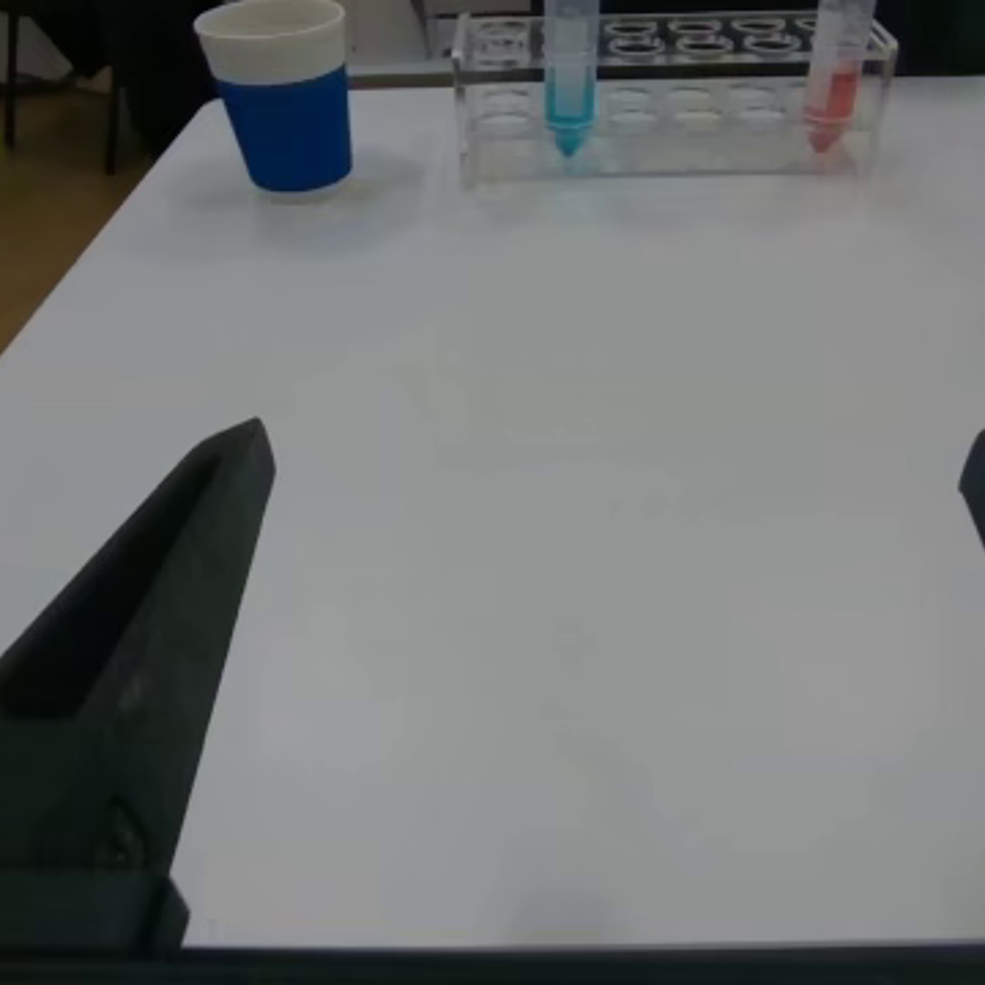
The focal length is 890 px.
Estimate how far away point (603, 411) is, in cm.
35.6
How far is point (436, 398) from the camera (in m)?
0.36
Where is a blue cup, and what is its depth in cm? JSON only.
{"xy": [272, 39], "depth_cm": 42.9}
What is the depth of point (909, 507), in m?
0.31
